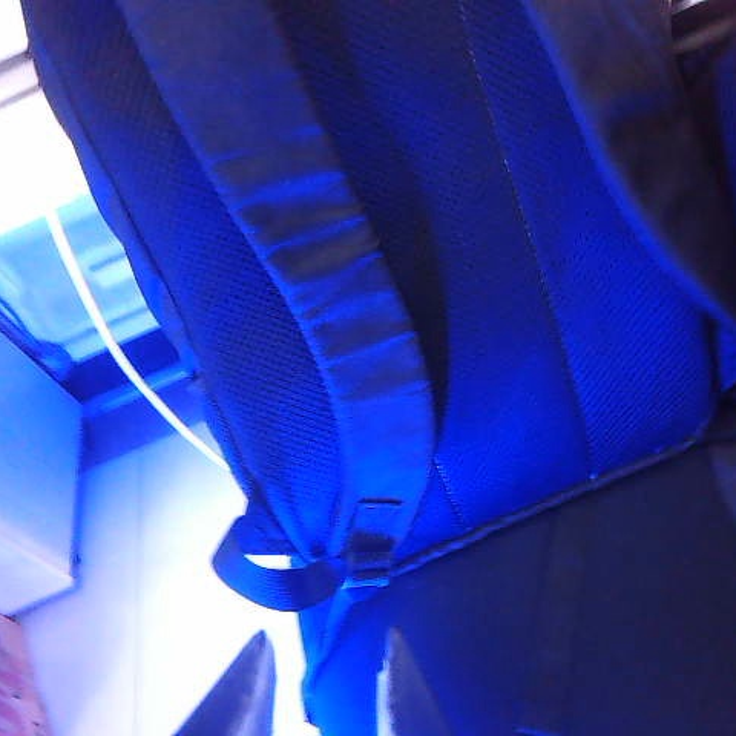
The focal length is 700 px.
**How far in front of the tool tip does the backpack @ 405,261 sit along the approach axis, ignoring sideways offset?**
28.8 centimetres

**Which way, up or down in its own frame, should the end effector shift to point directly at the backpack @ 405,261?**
down

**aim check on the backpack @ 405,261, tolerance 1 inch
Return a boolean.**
false

